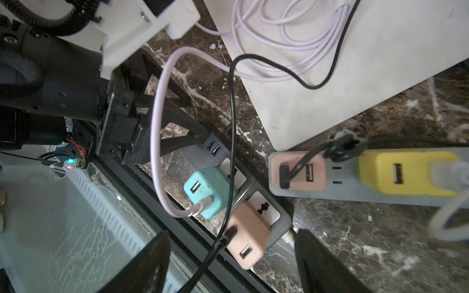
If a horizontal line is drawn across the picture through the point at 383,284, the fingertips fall above it.
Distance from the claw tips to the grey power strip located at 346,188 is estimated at 12 cm.
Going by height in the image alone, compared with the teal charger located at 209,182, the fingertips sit lower.
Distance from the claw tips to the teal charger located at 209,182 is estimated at 7 cm.
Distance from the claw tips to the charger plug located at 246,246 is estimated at 6 cm.
